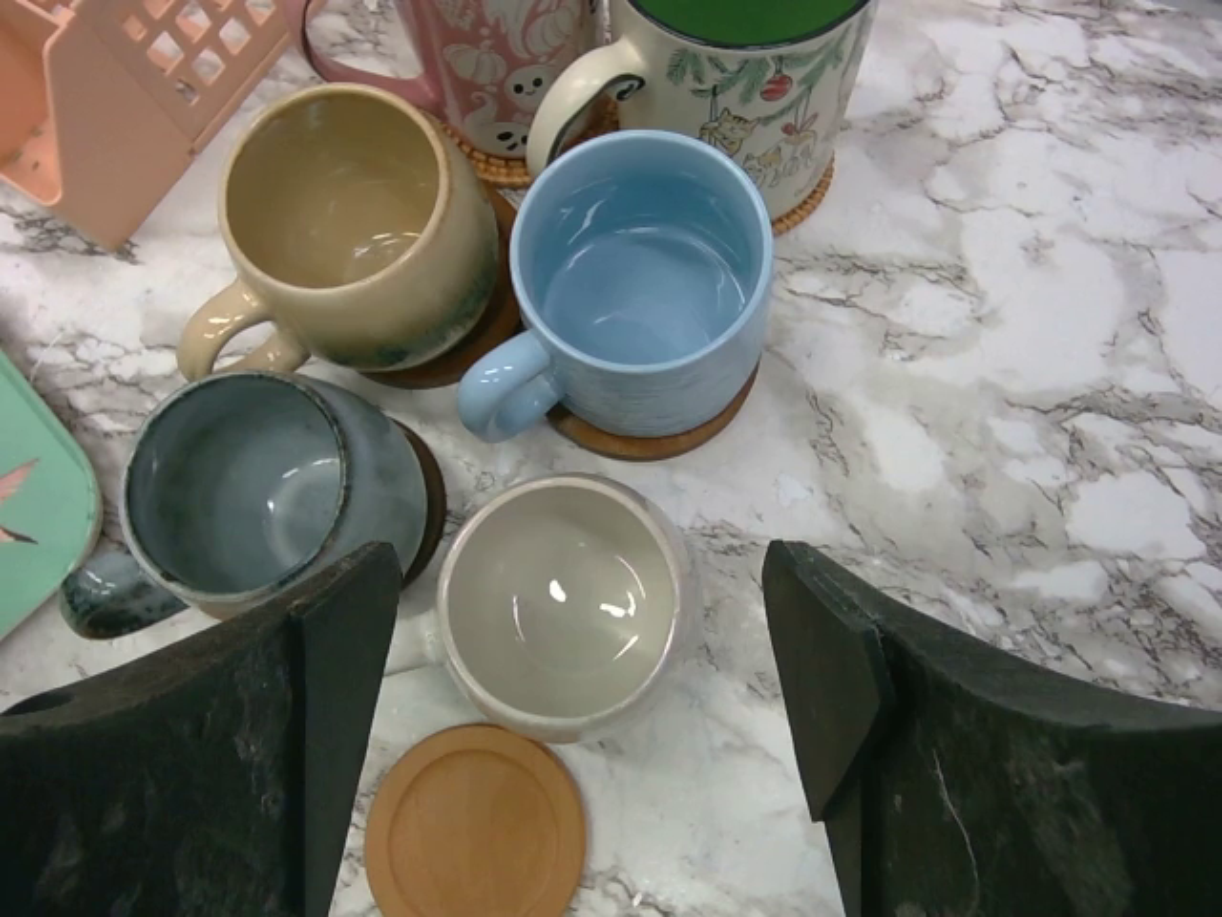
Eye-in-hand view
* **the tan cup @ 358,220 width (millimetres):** 98
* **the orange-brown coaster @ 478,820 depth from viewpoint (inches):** 12
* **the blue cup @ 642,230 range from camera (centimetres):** 33
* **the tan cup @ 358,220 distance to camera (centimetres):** 33
